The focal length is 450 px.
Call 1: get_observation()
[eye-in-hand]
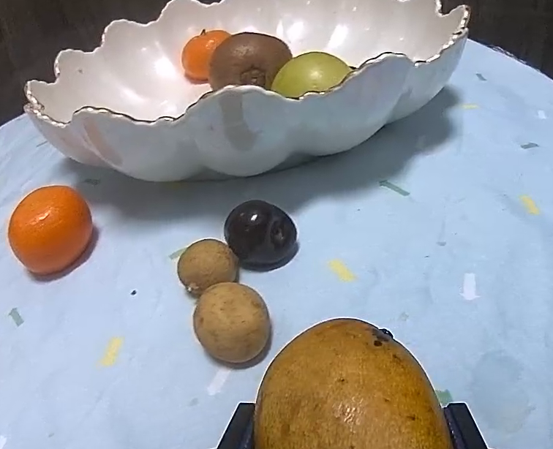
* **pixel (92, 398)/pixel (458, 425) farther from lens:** pixel (92, 398)
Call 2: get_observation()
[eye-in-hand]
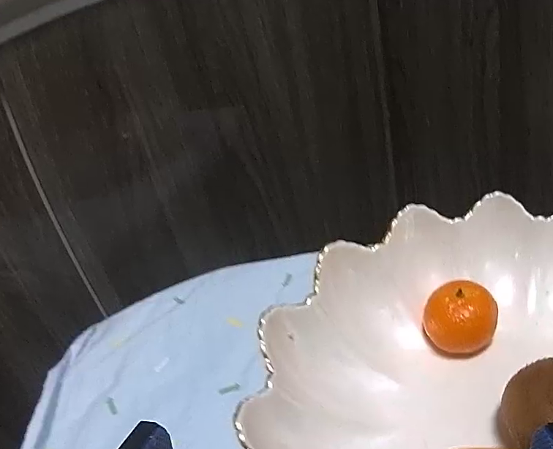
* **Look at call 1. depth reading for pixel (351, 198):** 0.21 m
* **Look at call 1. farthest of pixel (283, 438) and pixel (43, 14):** pixel (43, 14)
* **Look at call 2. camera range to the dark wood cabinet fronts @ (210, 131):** 0.47 m
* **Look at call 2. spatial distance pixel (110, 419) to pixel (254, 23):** 0.40 m
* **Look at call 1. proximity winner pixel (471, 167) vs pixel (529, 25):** pixel (471, 167)
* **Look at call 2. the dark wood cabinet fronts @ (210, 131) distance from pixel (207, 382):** 0.27 m
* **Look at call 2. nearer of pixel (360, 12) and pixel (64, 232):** pixel (64, 232)
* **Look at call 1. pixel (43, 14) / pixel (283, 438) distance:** 0.60 m
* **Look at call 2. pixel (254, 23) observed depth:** 0.45 m
